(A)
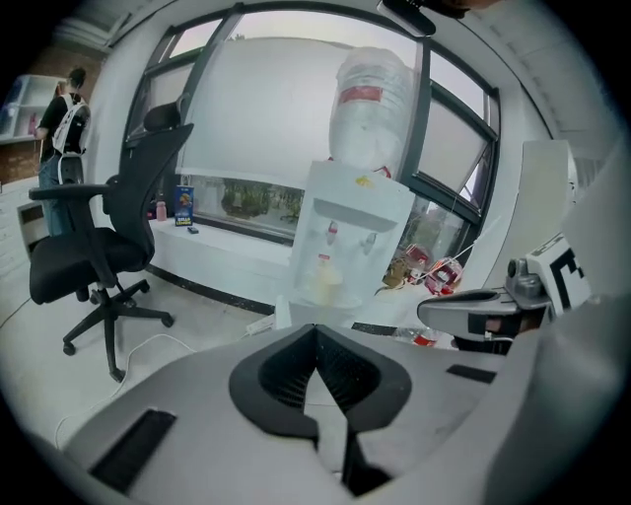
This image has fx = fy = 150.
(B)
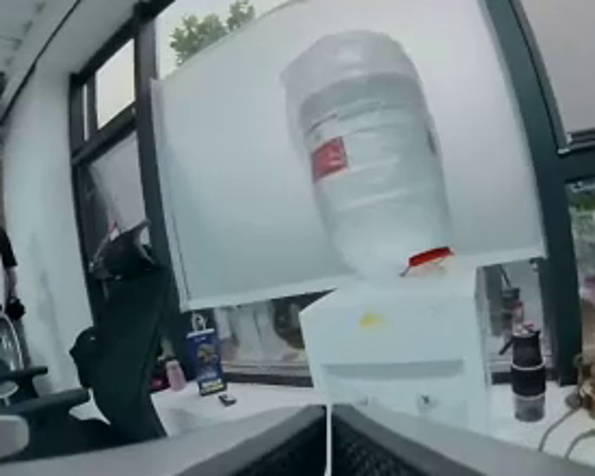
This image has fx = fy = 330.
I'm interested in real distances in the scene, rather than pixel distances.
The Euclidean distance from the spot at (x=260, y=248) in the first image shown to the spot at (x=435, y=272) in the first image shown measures 124.0 centimetres.
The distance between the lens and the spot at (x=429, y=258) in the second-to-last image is 121.7 centimetres.
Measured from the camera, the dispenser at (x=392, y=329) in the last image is 47.0 centimetres away.
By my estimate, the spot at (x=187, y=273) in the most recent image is 165.6 centimetres from the camera.
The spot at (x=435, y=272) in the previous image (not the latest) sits 93.1 centimetres from the camera.
